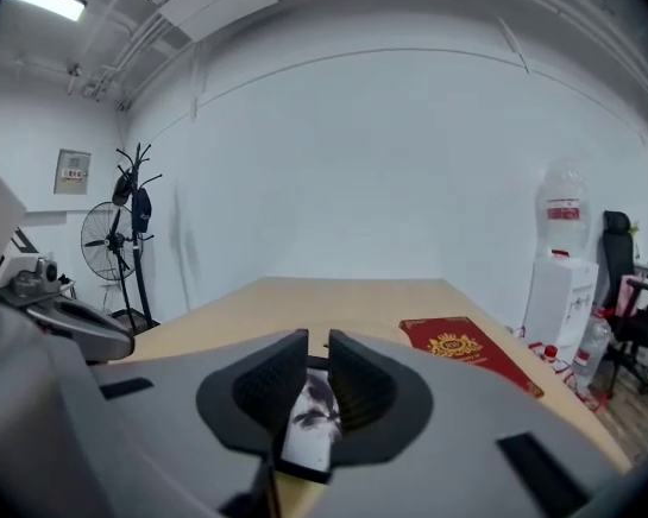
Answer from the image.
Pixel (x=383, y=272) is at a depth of 89.6 cm.
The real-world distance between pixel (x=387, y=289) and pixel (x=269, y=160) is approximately 94.1 cm.
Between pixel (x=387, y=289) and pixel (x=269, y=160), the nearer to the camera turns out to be pixel (x=387, y=289).
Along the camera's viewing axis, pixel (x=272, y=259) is 103.6 cm out.
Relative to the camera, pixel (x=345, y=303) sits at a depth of 64.5 cm.
